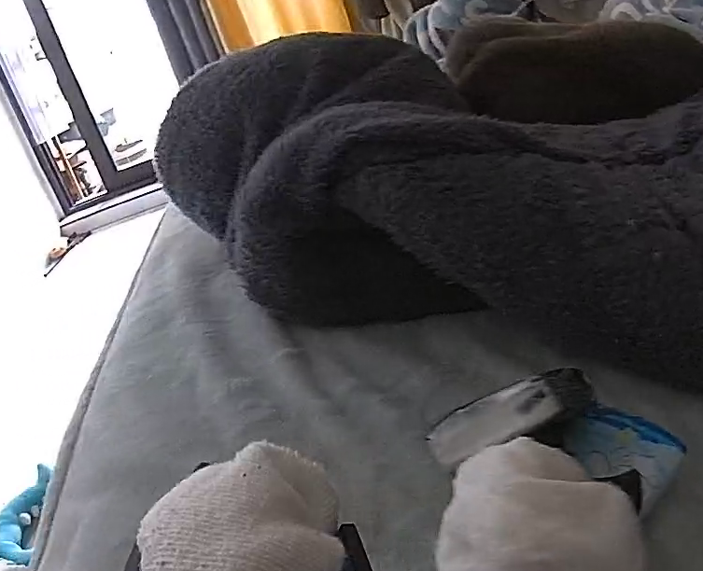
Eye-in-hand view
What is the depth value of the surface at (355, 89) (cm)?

approximately 37.0 cm

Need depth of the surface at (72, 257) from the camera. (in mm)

approximately 1963 mm

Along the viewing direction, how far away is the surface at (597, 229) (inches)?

approximately 10.0 in

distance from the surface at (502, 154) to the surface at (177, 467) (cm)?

approximately 22.9 cm

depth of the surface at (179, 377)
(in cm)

approximately 33.7 cm

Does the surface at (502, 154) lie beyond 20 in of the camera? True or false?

false

